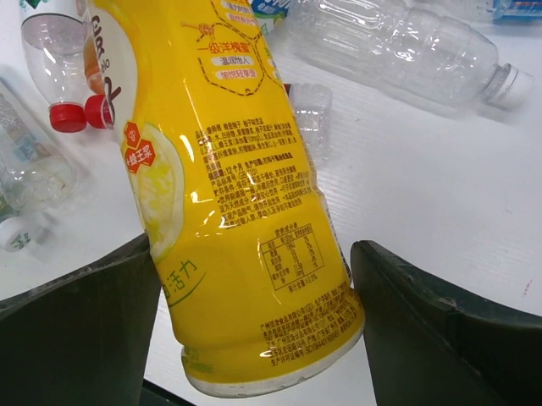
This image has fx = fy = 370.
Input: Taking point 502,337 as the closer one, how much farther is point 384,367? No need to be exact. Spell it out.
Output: six centimetres
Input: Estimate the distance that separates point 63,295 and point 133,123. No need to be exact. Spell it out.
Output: five centimetres
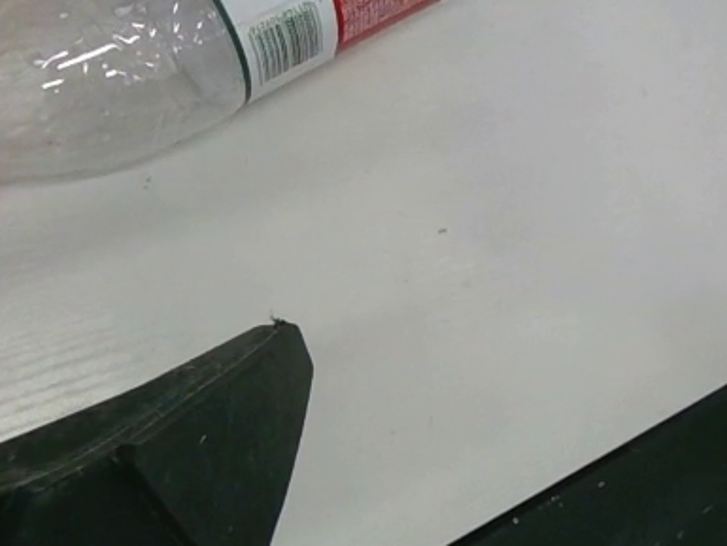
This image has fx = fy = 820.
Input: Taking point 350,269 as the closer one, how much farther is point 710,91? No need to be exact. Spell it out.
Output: nine centimetres
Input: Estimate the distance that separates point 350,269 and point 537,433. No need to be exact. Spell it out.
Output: fourteen centimetres
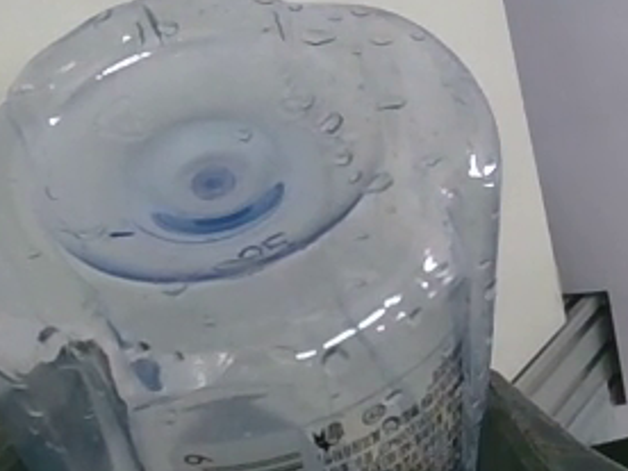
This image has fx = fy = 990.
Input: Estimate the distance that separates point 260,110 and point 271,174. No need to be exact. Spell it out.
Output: one centimetre
